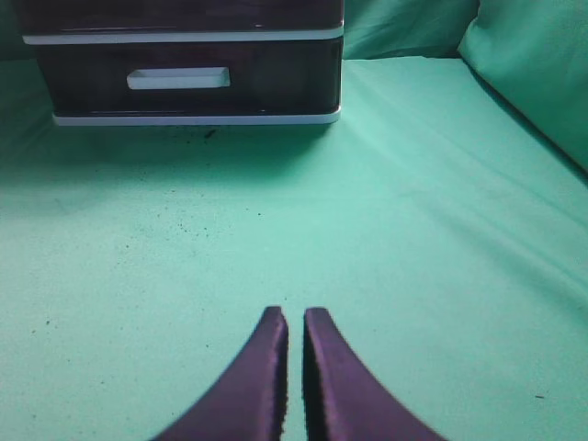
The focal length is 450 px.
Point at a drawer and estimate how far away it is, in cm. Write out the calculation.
Location: (266, 78)
Edge pixels: (47, 83), (340, 76)
Apparent size = √((340 − 47)² + (83 − 76)²) = 293 px
True size ≈ 32.1 cm
Distance from the camera = focal length × true size ÷ apparent size = 450 × 32.1 ÷ 293 = 49.3 cm
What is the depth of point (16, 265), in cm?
33.1
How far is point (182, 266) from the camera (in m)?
0.323
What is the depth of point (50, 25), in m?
0.454
